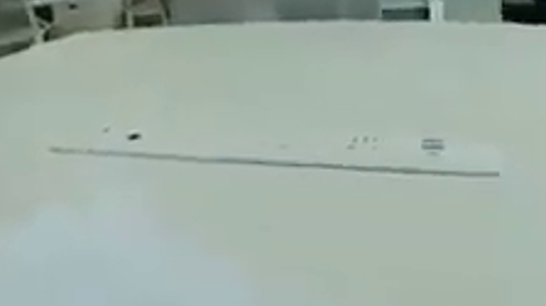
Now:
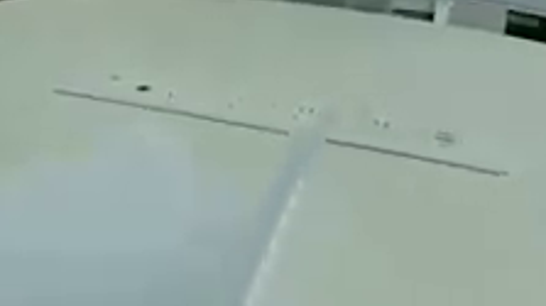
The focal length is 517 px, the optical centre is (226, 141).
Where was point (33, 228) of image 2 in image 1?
[34, 292]
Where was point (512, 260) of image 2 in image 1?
[506, 264]
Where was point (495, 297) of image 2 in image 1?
[488, 305]
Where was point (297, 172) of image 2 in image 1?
[287, 203]
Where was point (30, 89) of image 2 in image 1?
[27, 150]
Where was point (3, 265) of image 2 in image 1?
out of view
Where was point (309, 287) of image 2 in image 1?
out of view
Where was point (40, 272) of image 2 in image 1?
out of view
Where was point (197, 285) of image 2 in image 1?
out of view
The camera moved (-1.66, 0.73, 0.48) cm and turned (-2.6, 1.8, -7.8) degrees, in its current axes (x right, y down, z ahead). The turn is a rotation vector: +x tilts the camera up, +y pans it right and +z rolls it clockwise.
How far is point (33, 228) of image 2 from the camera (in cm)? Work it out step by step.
In image 1: (34, 292)
Lens distortion: too large to triangulate
Depth by eye ≈ 19.3 cm
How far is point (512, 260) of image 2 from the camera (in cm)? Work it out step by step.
In image 1: (506, 264)
Lens distortion: too large to triangulate
Depth by eye ≈ 18.1 cm
